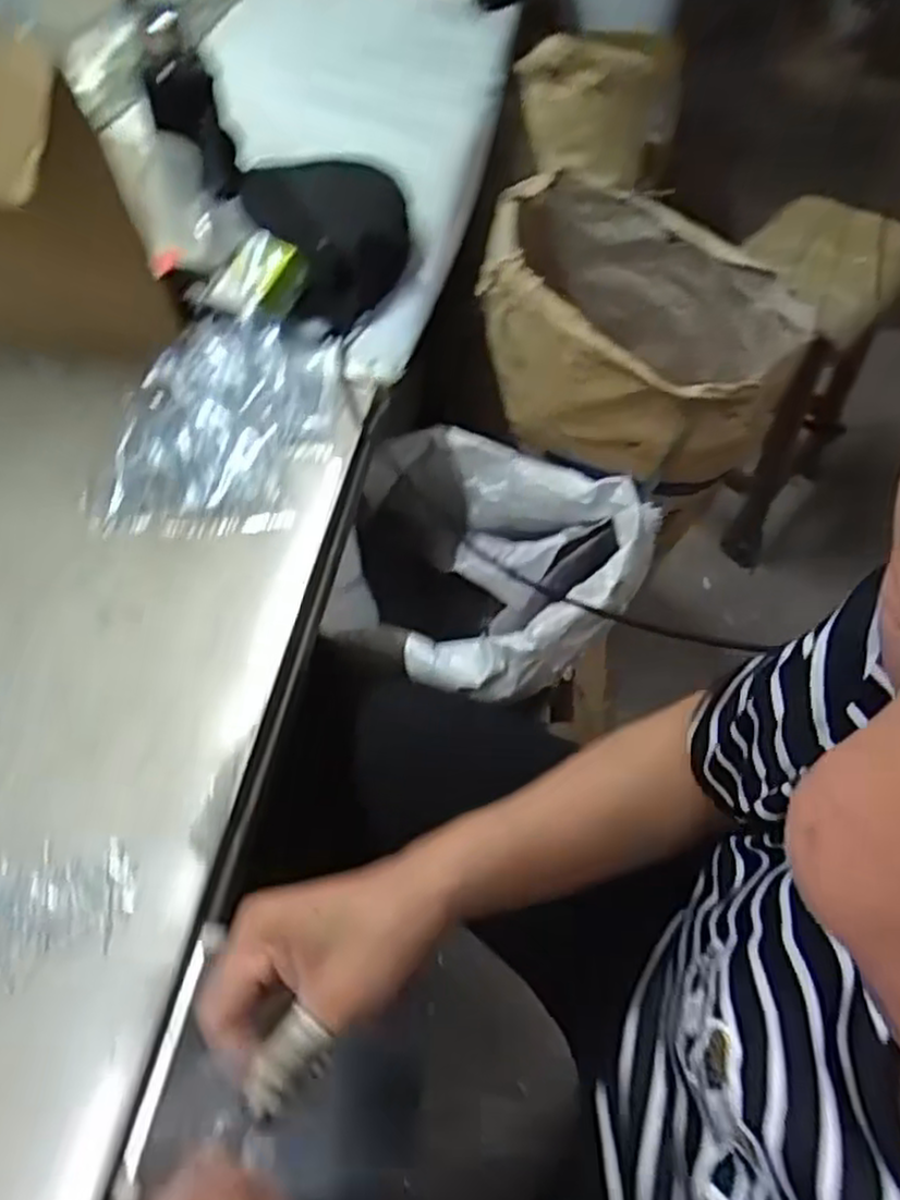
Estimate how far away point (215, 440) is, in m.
0.614
